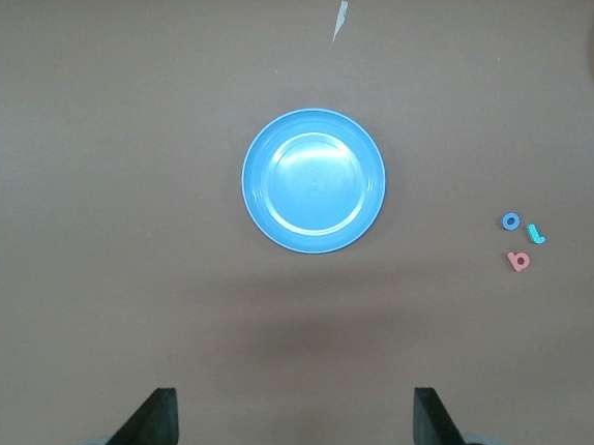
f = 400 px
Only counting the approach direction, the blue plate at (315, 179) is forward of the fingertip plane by 418 millimetres.
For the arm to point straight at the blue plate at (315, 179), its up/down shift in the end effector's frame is 118 millimetres up.
